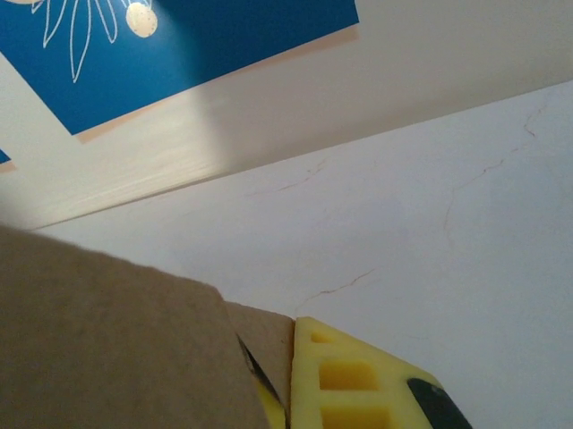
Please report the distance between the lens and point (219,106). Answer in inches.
roughly 18 in
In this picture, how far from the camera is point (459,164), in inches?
roughly 13 in
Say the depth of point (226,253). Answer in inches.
roughly 15 in
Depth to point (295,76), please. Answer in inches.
roughly 17 in
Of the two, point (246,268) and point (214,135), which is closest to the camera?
point (246,268)
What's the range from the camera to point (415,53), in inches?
roughly 16 in
